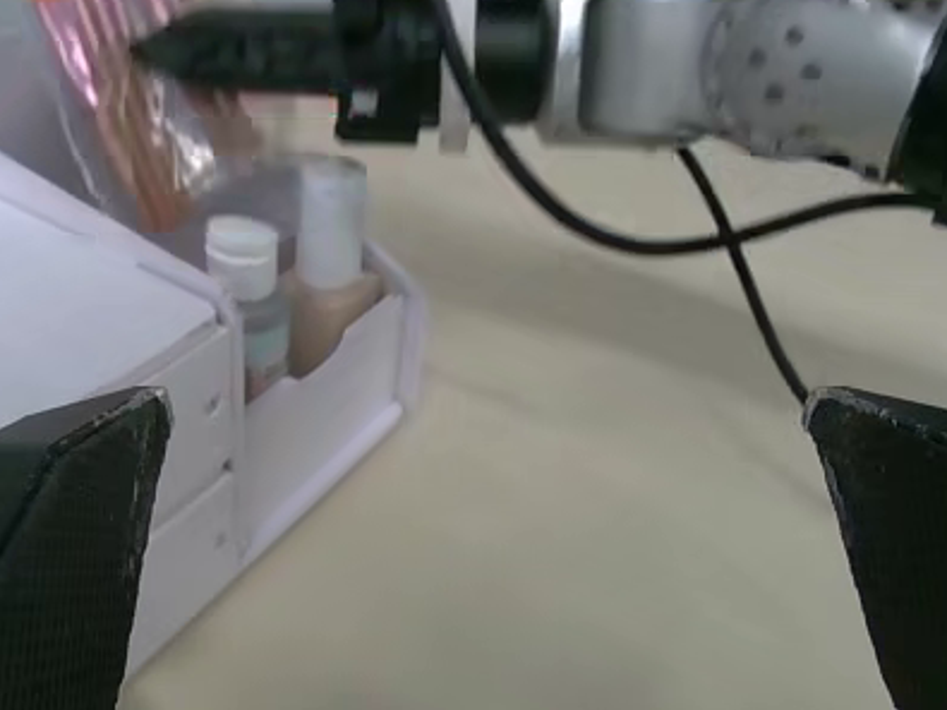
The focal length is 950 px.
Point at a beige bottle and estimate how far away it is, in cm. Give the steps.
Pixel: (339, 293)
Endpoints: (335, 348), (343, 158)
Size in the image = √((343 − 335)² + (348 − 158)²) = 190 px
True size ≈ 7.1 cm
Depth = focal length × true size / size in the image = 950 × 7.1 / 190 = 35.5 cm
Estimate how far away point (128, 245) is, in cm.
28.0
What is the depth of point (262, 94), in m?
0.327
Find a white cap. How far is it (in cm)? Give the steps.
Pixel: (243, 245)
Endpoints: (243, 219), (243, 301)
Size in the image = 301 − 219 = 82 px
True size ≈ 2.7 cm
Depth = focal length × true size / size in the image = 950 × 2.7 / 82 = 31.3 cm
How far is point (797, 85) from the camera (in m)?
0.287
